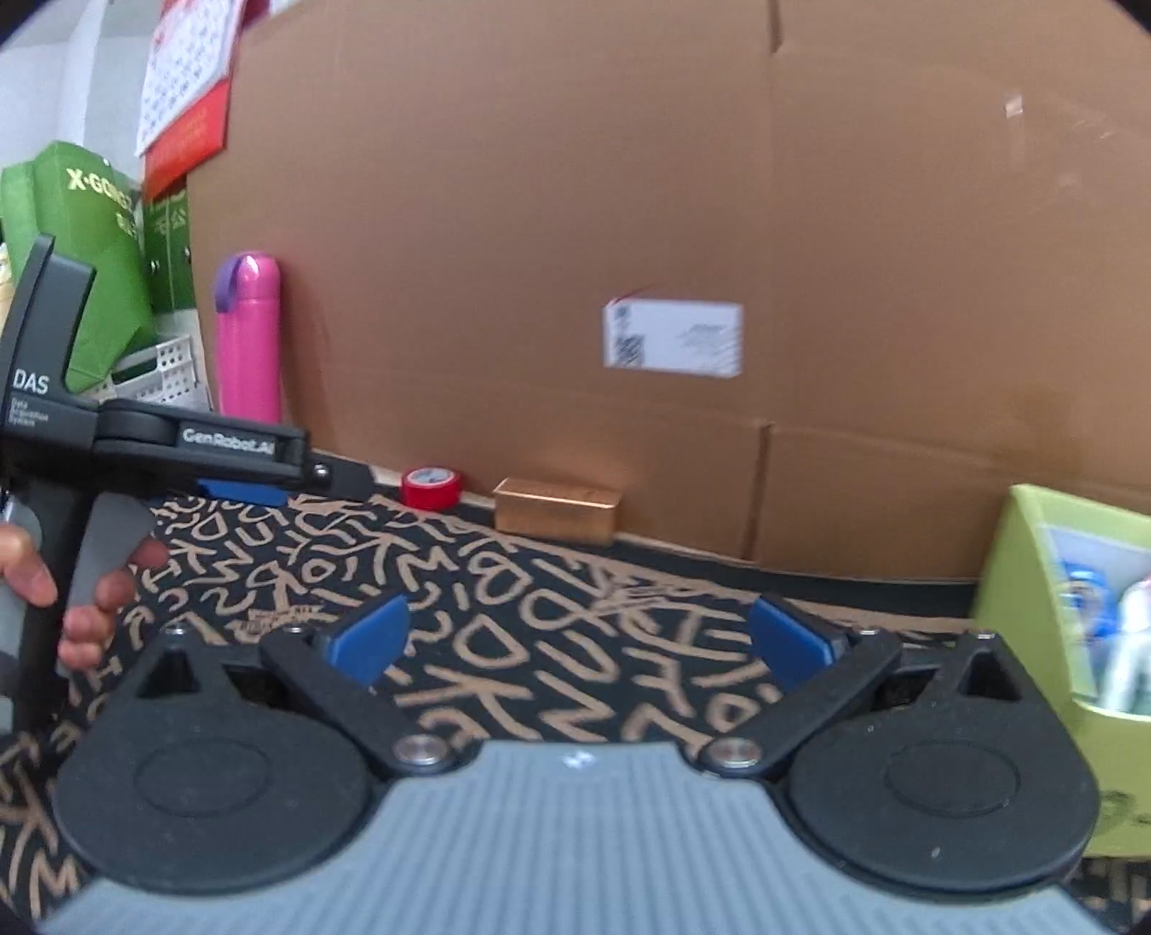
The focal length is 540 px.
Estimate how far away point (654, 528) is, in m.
0.357
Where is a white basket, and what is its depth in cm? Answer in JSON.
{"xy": [162, 371], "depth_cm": 57.5}
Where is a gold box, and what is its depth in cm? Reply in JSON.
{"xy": [556, 509], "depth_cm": 35.0}
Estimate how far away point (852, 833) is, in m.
0.039
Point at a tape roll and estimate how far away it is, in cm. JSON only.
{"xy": [430, 487], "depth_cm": 38.6}
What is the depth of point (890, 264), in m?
0.234
